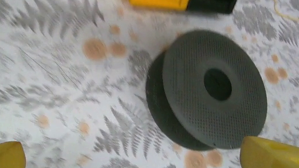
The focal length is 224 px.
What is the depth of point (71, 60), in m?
0.358
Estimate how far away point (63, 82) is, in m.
0.341
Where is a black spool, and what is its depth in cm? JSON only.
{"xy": [210, 88], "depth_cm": 37.5}
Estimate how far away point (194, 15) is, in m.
0.491
